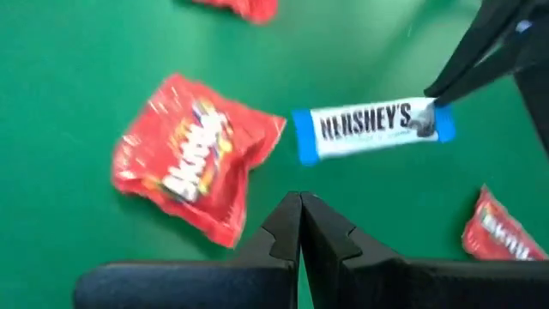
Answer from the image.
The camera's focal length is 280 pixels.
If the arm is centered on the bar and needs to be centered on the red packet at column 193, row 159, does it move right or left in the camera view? left
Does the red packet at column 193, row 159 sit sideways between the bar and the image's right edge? no
